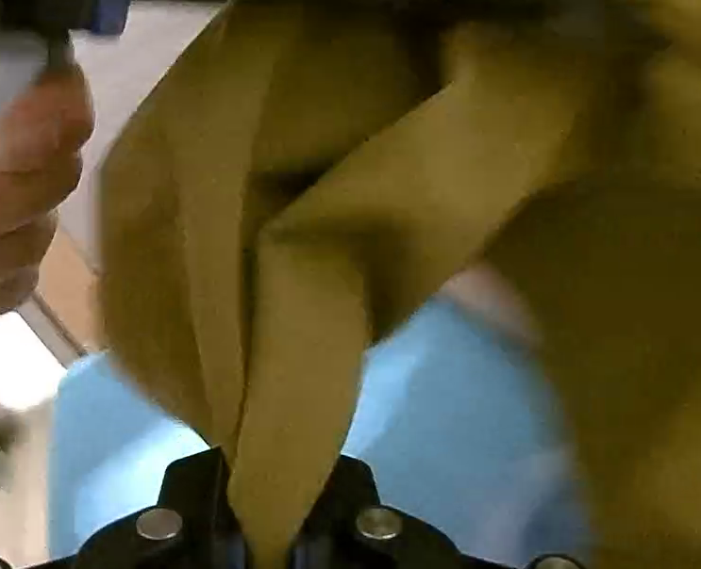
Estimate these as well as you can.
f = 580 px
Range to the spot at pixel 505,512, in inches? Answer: Maybe 6.9 inches.
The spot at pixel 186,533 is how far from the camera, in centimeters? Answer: The camera is 7.4 centimeters from the spot at pixel 186,533.
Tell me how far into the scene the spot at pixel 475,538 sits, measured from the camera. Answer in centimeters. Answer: Maybe 17.2 centimeters.
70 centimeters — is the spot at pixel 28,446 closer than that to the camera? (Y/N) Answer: N
